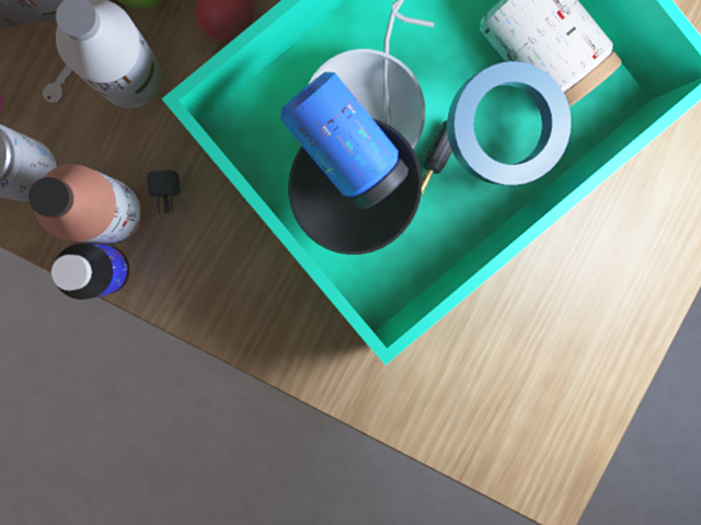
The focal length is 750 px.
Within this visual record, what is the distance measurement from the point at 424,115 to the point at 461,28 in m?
0.115

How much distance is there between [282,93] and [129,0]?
0.557 ft

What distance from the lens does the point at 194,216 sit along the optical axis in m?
0.755

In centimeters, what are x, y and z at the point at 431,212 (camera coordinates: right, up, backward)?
(8.3, 5.1, -77.2)

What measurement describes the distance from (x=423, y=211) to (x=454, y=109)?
12.3 cm

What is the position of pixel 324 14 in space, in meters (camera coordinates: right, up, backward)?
(-0.026, 0.249, -0.748)

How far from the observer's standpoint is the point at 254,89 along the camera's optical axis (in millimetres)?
756

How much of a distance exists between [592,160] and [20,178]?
53.2cm

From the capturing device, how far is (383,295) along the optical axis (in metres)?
0.769

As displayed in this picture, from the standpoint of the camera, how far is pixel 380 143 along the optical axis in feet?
2.105

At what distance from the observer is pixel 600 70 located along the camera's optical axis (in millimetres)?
701

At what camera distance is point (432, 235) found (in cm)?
77.2

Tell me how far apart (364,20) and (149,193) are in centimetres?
28.0

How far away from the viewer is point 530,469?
786 millimetres

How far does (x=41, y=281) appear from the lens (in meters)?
1.608

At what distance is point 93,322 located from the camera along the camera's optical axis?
1.618m

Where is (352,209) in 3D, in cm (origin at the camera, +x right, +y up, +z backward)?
(0.2, 5.1, -71.7)

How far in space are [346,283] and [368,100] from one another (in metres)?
0.189
